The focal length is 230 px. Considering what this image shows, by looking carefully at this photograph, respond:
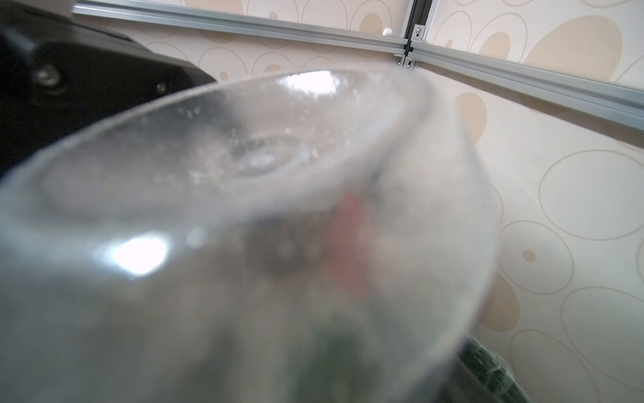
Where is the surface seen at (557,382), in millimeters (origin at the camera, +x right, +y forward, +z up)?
(341, 324, -245)

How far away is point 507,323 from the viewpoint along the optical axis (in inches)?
15.25

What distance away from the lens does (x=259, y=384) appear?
61mm

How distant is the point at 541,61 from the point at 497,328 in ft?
1.33

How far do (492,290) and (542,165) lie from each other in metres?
0.21

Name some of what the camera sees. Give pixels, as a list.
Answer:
- jar [244,210]

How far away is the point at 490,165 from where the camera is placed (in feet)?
1.30

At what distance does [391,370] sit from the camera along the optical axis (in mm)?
133

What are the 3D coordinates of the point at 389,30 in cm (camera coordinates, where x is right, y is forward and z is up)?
(15.5, 51.1, 35.9)

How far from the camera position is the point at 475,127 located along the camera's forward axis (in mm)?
418

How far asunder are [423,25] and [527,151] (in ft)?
1.16

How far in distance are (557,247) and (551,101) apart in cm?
18.6

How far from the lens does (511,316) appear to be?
381 mm

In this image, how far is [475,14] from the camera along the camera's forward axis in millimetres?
403

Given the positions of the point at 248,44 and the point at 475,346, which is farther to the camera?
the point at 248,44

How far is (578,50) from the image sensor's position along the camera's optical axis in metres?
0.28

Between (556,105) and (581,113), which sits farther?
(556,105)

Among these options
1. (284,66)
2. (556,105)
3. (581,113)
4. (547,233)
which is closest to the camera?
(581,113)
